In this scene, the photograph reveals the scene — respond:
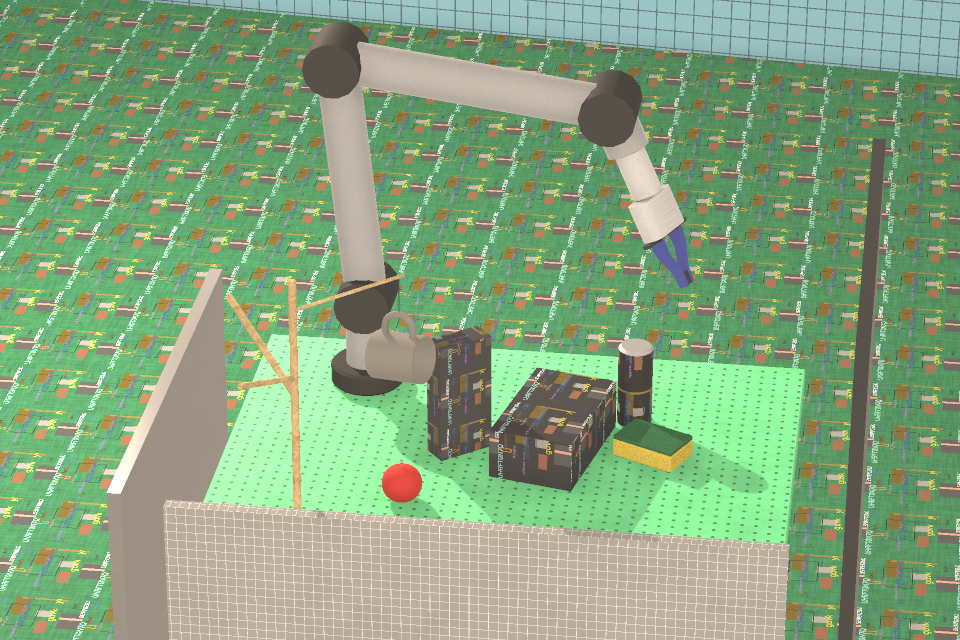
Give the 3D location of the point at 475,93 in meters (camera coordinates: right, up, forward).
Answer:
(-0.007, 0.338, 5.184)

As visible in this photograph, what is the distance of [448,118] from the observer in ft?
25.85

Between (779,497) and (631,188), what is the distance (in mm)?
519

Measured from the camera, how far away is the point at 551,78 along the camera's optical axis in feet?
17.06

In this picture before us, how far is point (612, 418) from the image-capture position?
5290 millimetres

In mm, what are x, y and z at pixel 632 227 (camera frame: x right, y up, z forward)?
(324, 196, 7375)

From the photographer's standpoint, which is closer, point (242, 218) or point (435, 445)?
point (435, 445)

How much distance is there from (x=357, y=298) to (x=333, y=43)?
41.8cm

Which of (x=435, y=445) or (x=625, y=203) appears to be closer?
(x=435, y=445)

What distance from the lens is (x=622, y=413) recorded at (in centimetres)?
529.7

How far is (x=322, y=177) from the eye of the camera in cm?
759.5

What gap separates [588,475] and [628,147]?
19.46 inches

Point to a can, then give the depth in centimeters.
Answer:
(634, 381), 526.3 centimeters

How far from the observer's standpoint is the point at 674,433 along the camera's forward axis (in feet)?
17.14

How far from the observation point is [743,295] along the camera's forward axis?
7.09m

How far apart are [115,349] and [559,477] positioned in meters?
1.94

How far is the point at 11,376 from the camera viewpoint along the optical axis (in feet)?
22.22

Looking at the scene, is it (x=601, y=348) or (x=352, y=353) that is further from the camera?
(x=601, y=348)
